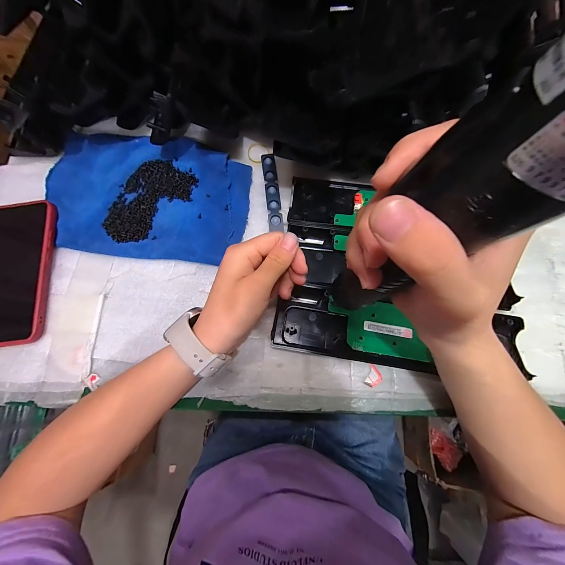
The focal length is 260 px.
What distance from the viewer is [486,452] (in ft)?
0.663

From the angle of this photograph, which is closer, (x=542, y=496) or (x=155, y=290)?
(x=542, y=496)

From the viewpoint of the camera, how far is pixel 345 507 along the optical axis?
0.954 ft

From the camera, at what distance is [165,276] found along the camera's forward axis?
29.1cm

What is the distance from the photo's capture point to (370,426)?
0.388 meters

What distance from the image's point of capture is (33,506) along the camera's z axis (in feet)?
0.673

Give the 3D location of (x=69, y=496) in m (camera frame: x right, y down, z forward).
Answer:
(-0.181, 0.182, 0.217)

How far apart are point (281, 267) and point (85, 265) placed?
9.55 inches

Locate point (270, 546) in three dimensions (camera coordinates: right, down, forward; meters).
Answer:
(-0.011, 0.241, 0.234)

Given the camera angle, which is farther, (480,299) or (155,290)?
(155,290)

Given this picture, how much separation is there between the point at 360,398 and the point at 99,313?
0.293 m

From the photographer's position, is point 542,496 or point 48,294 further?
point 48,294

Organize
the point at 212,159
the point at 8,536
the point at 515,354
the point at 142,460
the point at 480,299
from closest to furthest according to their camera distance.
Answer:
the point at 480,299 < the point at 8,536 < the point at 515,354 < the point at 212,159 < the point at 142,460

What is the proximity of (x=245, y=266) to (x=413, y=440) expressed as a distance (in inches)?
38.60

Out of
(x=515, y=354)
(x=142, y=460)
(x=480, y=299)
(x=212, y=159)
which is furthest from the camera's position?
(x=142, y=460)

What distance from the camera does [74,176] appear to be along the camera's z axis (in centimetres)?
32.2

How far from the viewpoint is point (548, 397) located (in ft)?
0.859

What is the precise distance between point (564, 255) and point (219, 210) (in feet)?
1.336

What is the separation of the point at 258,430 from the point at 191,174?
0.381 m

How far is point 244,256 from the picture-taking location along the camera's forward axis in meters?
0.209

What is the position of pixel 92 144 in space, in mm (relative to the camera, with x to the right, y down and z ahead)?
(-248, -180, 334)

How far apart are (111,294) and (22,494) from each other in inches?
6.99

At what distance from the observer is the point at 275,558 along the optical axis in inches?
8.88
